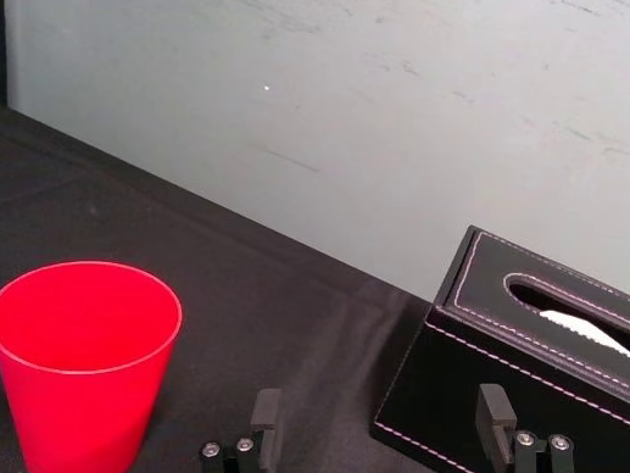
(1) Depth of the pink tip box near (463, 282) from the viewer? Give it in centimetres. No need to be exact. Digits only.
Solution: not in view
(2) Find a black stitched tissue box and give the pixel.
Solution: (576, 412)
